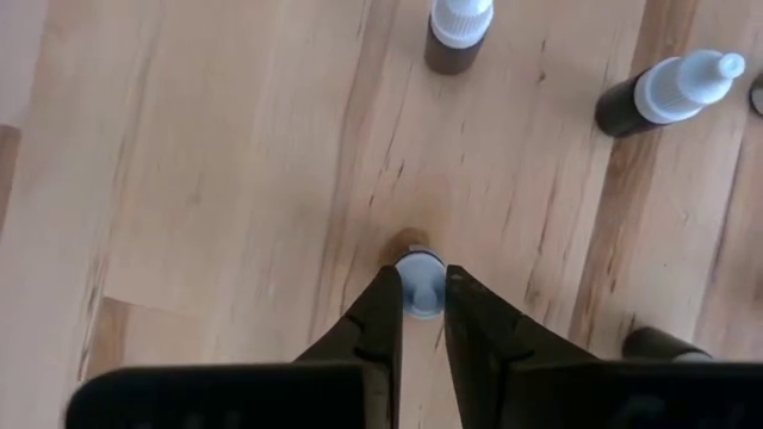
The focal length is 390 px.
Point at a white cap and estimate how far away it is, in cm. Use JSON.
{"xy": [467, 24], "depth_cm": 10.9}
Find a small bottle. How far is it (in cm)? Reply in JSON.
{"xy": [661, 97], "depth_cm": 10.8}
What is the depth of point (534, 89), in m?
0.143
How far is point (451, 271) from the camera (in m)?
0.106
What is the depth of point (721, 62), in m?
0.094
